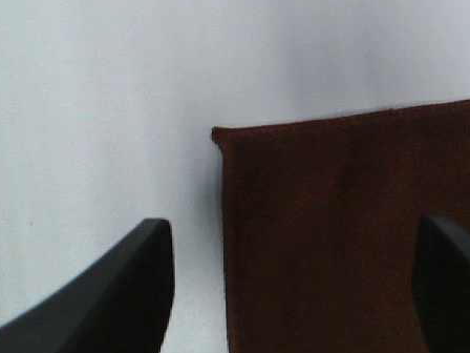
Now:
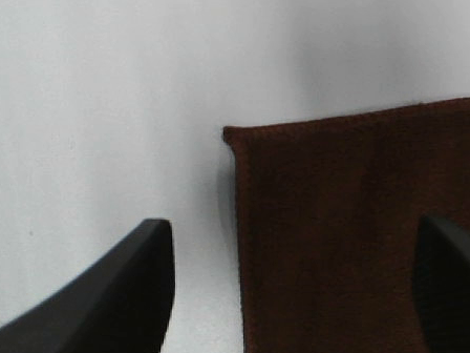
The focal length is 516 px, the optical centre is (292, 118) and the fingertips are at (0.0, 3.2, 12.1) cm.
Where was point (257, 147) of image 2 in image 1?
[242, 147]
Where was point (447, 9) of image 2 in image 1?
[418, 25]
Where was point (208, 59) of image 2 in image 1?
[201, 64]
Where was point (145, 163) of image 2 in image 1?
[140, 162]
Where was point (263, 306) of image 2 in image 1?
[246, 294]
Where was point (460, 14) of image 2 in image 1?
[428, 29]
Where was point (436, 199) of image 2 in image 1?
[405, 196]
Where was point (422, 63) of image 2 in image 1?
[394, 72]
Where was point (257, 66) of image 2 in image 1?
[245, 72]
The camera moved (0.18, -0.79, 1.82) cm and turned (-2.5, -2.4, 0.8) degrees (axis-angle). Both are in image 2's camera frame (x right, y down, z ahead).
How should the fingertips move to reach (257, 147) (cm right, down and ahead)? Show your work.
Same point in image 1: (242, 147)
Lens distortion: small
Corrected for the turn = (242, 147) rotated by (2.5, 2.4, -0.8) degrees = (264, 125)
Disparity in y = 125 - 147 = -22 px
Pixels from centre = 125 - 118 = 7 px
Depth = (focal length * move down - pixels from centre * move ahead) / disparity = (516 * (-0.79) - 7 * 1.82) / (-22) = (-407.64 - 12.74) / (-22) = -420.38 / (-22) = 19.1 cm
Right of the camera = (x - centre x) * depth / focal length = (257 - 292) * 19.1 / 516 = -1.3 cm
Down from the camera = (y - centre y) * depth / focal length = (147 - 118) * 19.1 / 516 = 1.1 cm
From the fingertips = (right, down, depth) - fingertips = (-1.3, 1.1, 19.1) - (0.0, 3.2, 12.1) = (-1.3, -2.1, 7.0) cm
If I closed now, would that point be between the fingertips? no
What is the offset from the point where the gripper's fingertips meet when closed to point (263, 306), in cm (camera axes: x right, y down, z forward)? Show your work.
Same point in image 1: (246, 294)
Lens distortion: small
Corrected for the turn = (246, 294) rotated by (2.5, 2.4, -0.8) degrees = (270, 269)
Disparity in y = 269 - 306 = -37 px
Pixels from centre = 269 - 118 = 151 px
Depth = (focal length * move down - pixels from centre * move ahead) / disparity = (516 * (-0.79) - 151 * 1.82) / (-37) = (-407.64 - 274.82) / (-37) = -682.46 / (-37) = 18.4 cm
Right of the camera = (x - centre x) * depth / focal length = (263 - 292) * 18.4 / 516 = -1.0 cm
Down from the camera = (y - centre y) * depth / focal length = (306 - 118) * 18.4 / 516 = 6.7 cm
From the fingertips = (right, down, depth) - fingertips = (-1.0, 6.7, 18.4) - (0.0, 3.2, 12.1) = (-1.0, 3.5, 6.3) cm
If I closed now, would that point be between the fingertips? no
